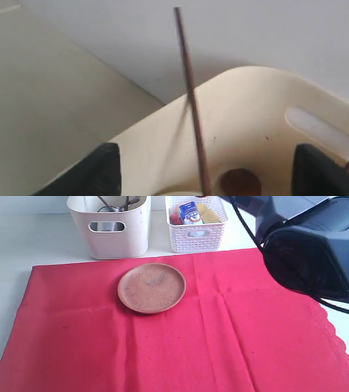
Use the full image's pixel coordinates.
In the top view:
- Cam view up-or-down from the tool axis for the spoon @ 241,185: Down.
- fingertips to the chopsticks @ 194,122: 6 inches.
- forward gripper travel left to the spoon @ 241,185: 7 inches.
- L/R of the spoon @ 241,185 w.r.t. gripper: Right.
